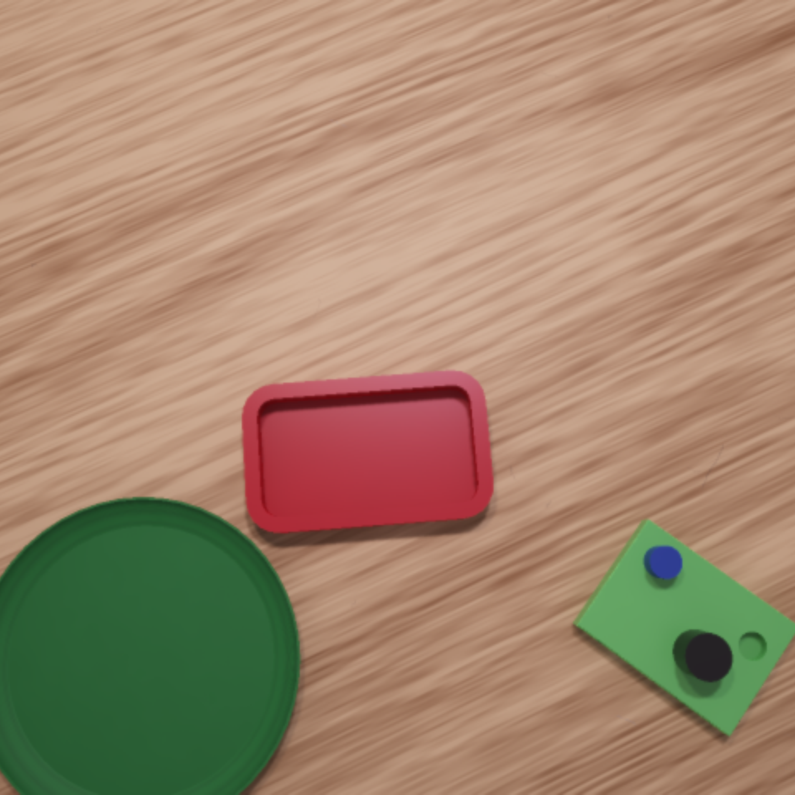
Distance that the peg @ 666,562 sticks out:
1.1 centimeters
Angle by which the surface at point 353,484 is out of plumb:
90 degrees
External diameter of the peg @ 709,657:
2.0 centimeters
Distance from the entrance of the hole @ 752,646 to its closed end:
0.6 centimeters
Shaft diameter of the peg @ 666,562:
1.4 centimeters
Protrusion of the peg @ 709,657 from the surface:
1.7 centimeters
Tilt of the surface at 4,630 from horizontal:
28 degrees
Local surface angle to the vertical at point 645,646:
90 degrees
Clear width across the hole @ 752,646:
1.3 centimeters
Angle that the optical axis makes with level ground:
81 degrees
